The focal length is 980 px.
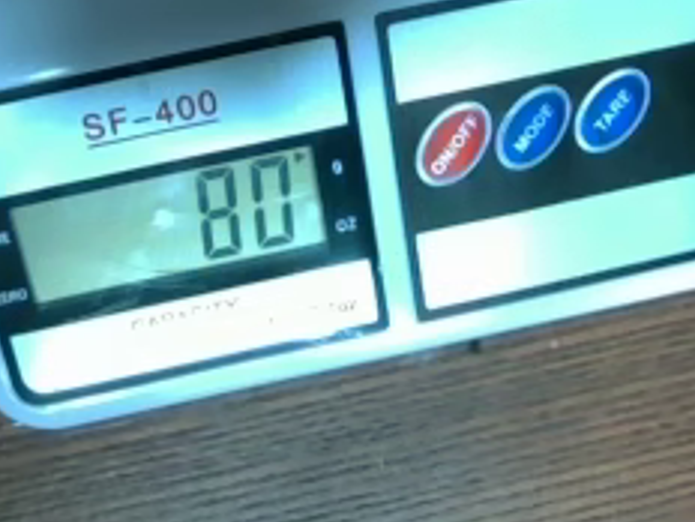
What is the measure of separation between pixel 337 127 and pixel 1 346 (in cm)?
7.1

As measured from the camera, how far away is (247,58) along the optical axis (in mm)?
161

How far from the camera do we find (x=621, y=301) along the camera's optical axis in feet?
0.627

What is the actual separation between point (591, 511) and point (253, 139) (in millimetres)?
112

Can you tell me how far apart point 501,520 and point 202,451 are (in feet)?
0.216

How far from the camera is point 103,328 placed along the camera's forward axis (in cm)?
17.1

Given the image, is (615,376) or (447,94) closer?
(447,94)

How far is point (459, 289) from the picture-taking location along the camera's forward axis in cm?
18.3

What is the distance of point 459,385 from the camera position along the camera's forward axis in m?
0.203

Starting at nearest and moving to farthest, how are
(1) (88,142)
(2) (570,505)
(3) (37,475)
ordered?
(1) (88,142) → (3) (37,475) → (2) (570,505)

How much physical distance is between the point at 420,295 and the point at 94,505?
79 millimetres

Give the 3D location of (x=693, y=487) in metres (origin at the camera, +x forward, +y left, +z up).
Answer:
(0.218, -0.074, -0.049)

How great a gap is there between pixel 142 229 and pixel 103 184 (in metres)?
0.010

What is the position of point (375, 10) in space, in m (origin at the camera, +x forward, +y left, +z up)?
(0.163, -0.004, 0.042)

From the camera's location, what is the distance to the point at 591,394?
209 millimetres

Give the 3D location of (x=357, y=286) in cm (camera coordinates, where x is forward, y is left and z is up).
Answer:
(17.9, -0.1, -0.5)

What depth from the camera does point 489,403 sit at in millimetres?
206

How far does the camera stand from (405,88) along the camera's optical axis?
16.8 centimetres

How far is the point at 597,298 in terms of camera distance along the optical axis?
190 mm

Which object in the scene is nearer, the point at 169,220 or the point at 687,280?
the point at 169,220

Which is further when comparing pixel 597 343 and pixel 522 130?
pixel 597 343

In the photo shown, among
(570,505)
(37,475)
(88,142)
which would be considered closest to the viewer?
(88,142)

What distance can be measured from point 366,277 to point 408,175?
0.020m
